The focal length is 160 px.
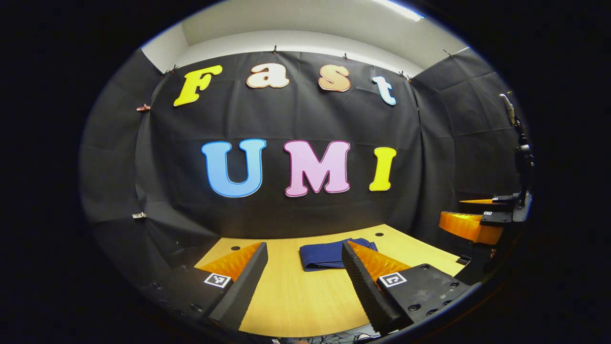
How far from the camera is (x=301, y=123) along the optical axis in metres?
0.78

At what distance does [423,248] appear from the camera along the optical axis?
1.851 ft

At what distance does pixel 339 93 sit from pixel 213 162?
86.0cm

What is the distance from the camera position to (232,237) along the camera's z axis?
818 millimetres

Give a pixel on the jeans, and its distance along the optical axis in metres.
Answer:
[330,253], 0.663 metres

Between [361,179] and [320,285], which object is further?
[361,179]

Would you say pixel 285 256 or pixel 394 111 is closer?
pixel 285 256

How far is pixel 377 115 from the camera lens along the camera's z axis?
894mm

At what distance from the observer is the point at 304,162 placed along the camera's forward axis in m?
0.79

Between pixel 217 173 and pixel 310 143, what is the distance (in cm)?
51.4

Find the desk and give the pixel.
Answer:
(295, 301)

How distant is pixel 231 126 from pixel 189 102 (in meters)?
0.40

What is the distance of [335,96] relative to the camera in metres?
0.82

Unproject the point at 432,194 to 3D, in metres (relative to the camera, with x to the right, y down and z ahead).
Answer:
(0.949, 0.169, 0.893)

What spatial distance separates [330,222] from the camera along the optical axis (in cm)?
90.6

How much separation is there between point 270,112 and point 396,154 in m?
0.85

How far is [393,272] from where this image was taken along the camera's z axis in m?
0.07

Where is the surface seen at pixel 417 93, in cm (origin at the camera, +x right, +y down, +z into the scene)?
(104.2, -88.9, 98.7)

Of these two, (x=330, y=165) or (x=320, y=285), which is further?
(x=330, y=165)
